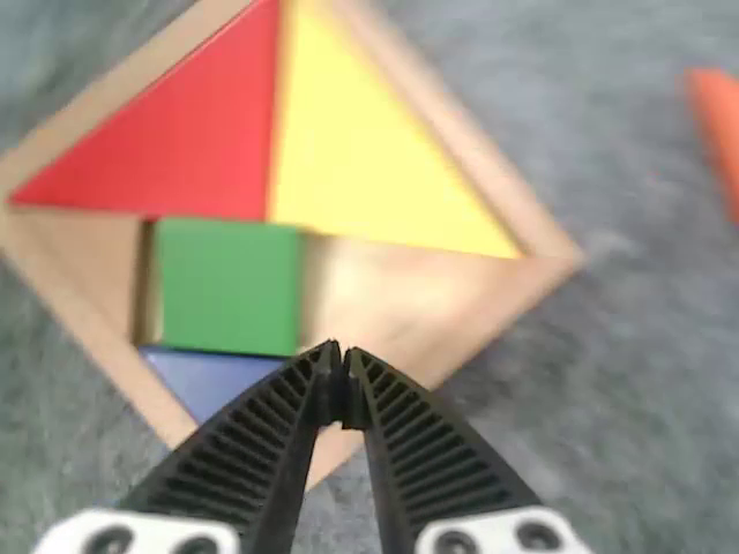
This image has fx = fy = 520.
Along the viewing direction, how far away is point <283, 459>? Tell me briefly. 90 millimeters.
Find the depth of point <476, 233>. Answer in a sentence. It's about 153 millimeters away.
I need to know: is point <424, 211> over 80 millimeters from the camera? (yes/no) Yes.
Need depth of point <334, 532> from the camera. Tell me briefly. Somewhere near 153 millimeters.
